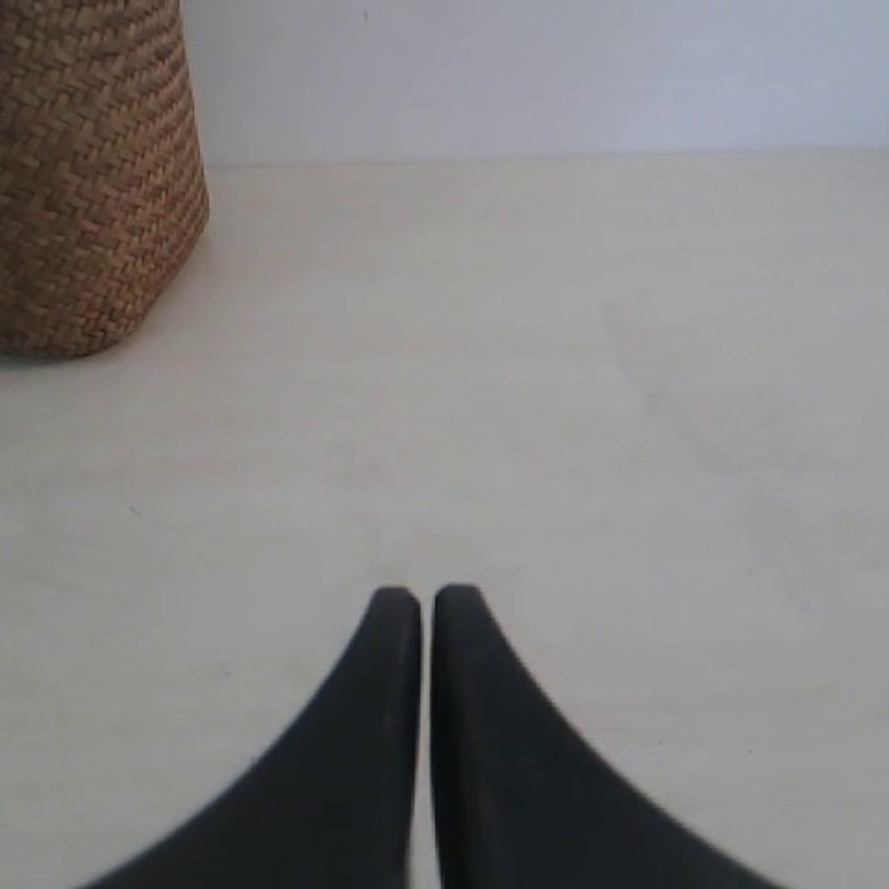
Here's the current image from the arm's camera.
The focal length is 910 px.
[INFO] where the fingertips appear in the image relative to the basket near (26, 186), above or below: below
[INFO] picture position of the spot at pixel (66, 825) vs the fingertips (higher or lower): lower
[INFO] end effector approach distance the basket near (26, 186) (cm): 30.8
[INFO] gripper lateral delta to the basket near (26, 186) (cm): 17.4 to the left
